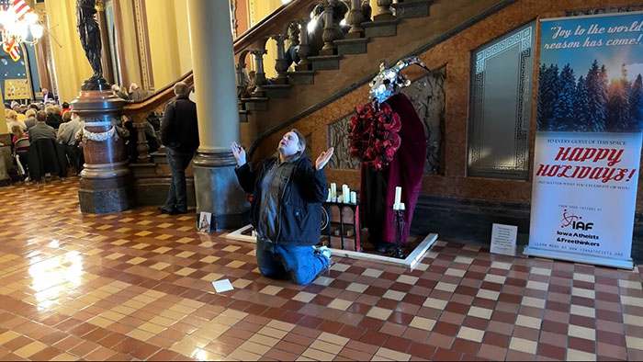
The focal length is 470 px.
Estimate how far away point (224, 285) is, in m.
3.627
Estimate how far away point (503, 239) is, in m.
4.199
